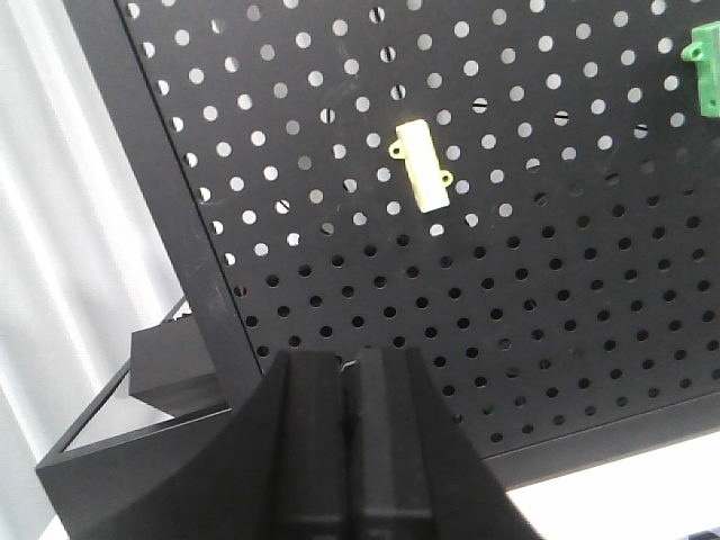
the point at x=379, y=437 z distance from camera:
8 cm
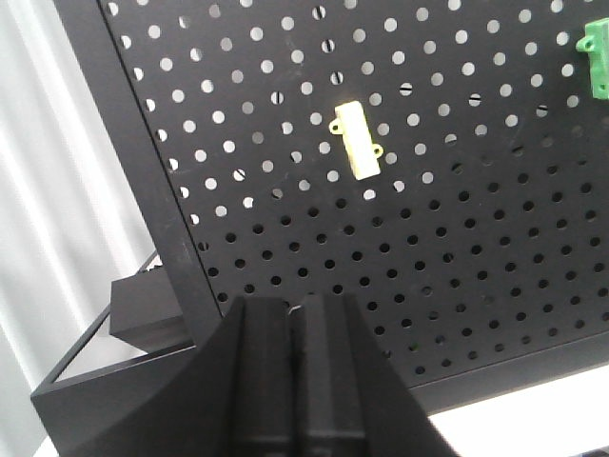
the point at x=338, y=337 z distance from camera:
9 cm
